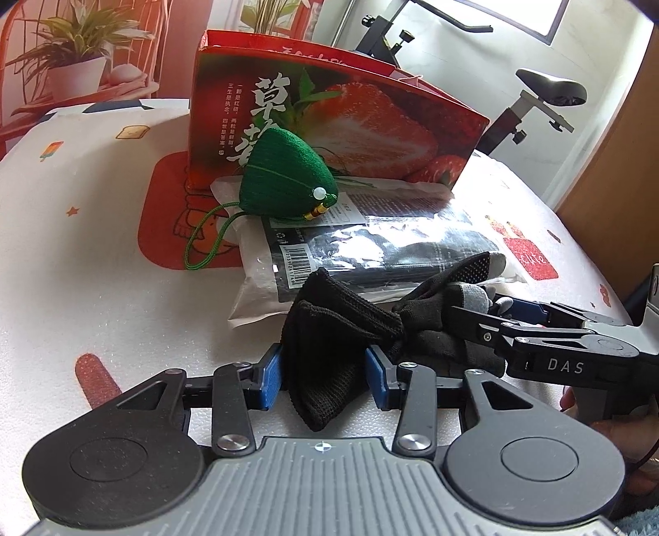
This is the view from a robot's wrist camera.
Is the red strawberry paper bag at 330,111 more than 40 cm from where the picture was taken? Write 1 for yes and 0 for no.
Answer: 0
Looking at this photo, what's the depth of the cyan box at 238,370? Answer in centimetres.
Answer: This photo doesn't show any cyan box.
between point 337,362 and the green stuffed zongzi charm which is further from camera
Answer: The green stuffed zongzi charm is more distant.
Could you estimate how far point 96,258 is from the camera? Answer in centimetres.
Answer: It's about 17.8 cm away.
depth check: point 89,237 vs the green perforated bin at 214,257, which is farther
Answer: I don't see the green perforated bin anywhere in the frame.
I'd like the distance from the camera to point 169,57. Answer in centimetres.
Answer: 53.5 cm.
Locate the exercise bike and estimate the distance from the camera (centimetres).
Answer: 536,95, 68.6 cm
